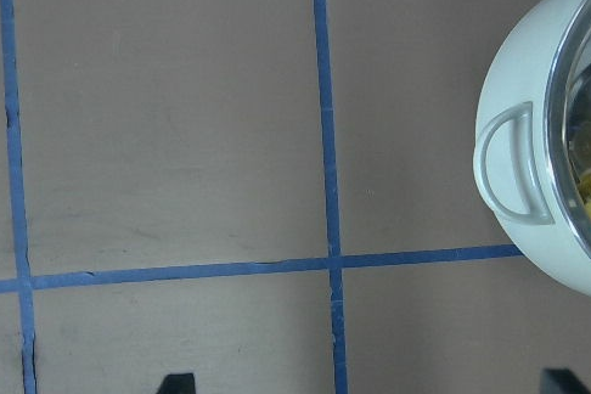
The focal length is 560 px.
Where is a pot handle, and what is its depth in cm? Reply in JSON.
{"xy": [519, 113], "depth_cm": 33.0}
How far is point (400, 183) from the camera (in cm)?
44.6
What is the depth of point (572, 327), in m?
0.455
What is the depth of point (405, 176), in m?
0.446
